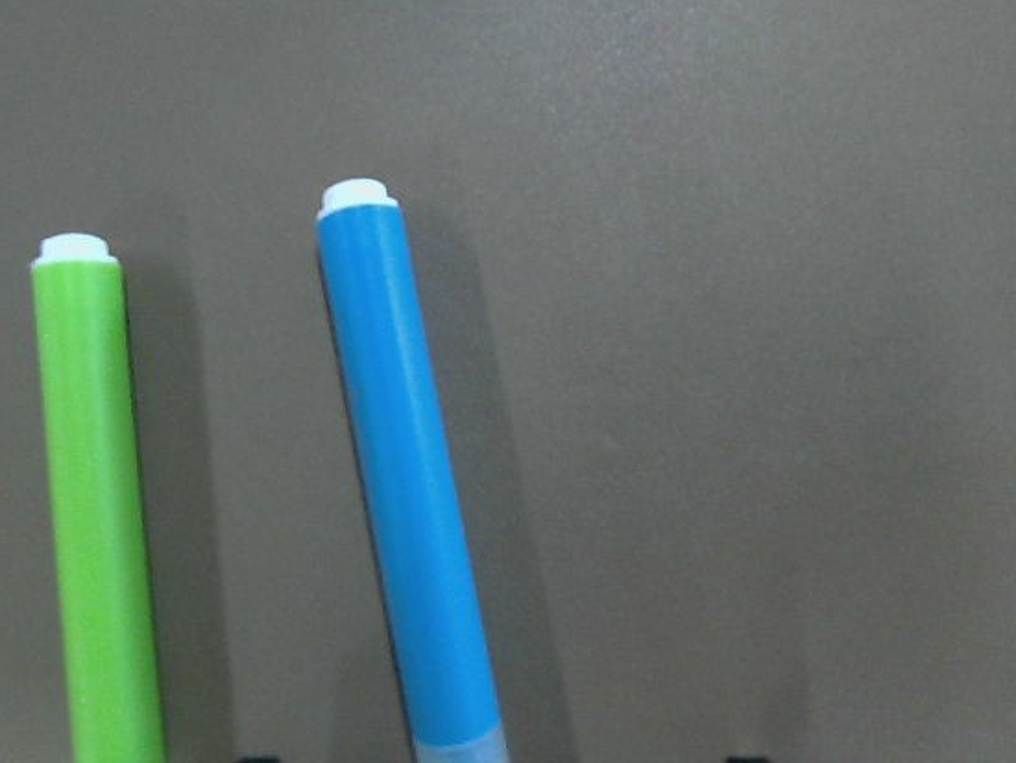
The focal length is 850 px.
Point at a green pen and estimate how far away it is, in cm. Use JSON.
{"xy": [78, 283], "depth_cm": 14.7}
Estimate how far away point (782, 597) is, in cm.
14.4
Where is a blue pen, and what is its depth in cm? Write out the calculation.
Position in the image: (447, 680)
Opposite edges: (365, 483), (450, 466)
Apparent size = √((450 - 365)² + (483 - 466)²) = 87 px
Real size ≈ 1.4 cm
Distance = focal length · real size / apparent size = 850 · 1.4 / 87 = 13.7 cm
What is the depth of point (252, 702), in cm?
14.8
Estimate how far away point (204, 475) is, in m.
0.151
